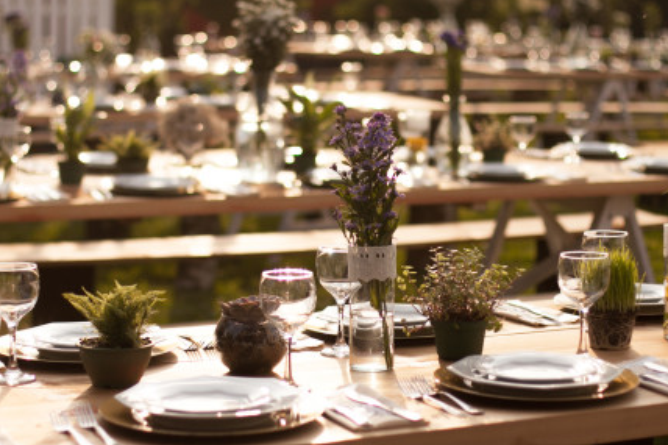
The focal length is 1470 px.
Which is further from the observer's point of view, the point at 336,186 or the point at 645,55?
the point at 645,55

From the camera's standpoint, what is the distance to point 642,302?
132 inches

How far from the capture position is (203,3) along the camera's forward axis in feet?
86.4

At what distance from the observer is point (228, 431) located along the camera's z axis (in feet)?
7.67

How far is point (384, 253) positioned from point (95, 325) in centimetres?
56

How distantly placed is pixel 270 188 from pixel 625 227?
168cm

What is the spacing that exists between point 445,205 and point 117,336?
575 centimetres

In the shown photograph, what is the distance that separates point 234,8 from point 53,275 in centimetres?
2073

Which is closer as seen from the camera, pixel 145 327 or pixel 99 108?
pixel 145 327

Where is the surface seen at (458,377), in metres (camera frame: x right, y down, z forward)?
(0.23, 0.28, 2.69)

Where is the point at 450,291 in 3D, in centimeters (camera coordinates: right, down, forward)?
(22, 13, 284)

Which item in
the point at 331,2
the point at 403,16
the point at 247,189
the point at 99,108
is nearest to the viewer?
the point at 247,189

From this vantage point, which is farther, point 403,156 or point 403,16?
point 403,16

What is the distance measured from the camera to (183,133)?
5766 millimetres

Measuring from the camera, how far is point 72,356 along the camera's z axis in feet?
9.14

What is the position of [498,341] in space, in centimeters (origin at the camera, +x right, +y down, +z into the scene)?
(34, 25, 306)

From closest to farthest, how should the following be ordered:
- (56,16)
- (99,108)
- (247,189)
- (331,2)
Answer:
(247,189), (99,108), (56,16), (331,2)

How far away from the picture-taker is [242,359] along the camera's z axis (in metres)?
2.70

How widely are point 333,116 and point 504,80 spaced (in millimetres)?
12416

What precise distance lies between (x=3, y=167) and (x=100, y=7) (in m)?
8.55

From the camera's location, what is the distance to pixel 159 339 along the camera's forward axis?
2.93 meters

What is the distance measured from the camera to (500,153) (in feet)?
19.2

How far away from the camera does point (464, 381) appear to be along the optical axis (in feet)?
8.69
